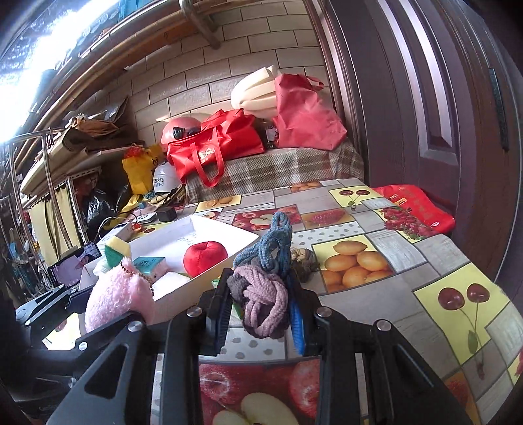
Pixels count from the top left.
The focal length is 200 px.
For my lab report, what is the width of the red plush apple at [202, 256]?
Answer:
About 2.5 inches across.
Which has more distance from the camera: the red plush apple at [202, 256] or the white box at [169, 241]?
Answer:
The white box lies farther out.
